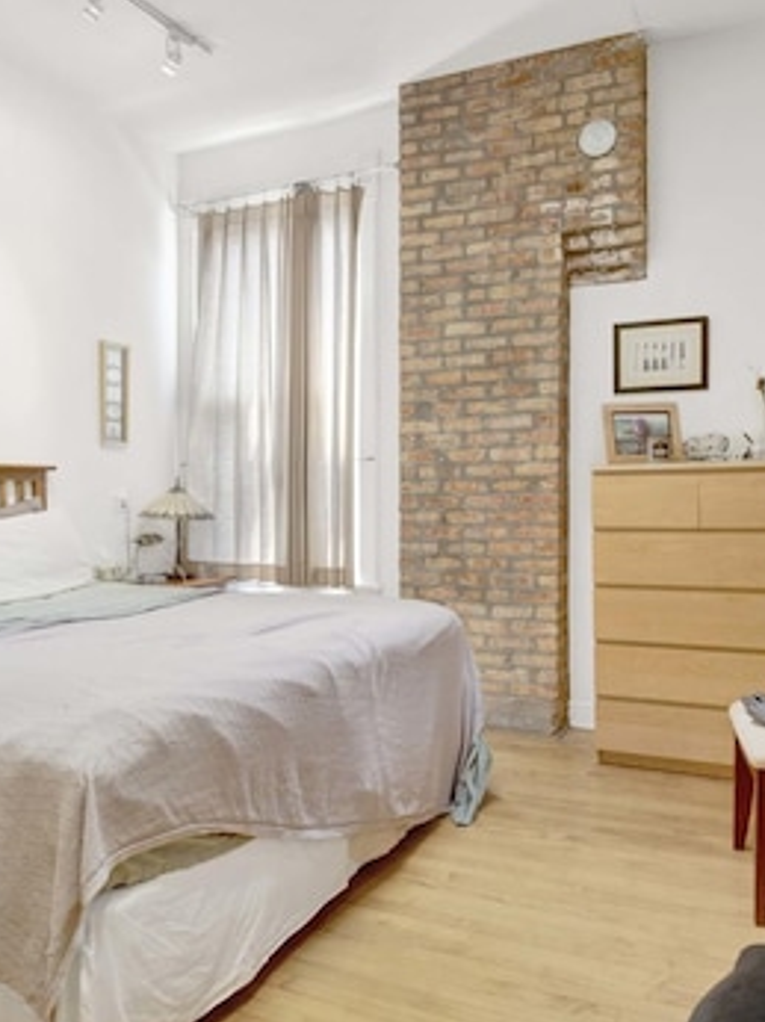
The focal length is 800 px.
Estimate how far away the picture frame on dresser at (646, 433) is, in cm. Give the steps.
Opposite edges: (602, 432), (679, 432)
Real size ≈ 33.8 cm
Apparent size = 679 - 602 = 77 px
Depth = focal length × real size / apparent size = 800 × 33.8 / 77 = 351.2 cm
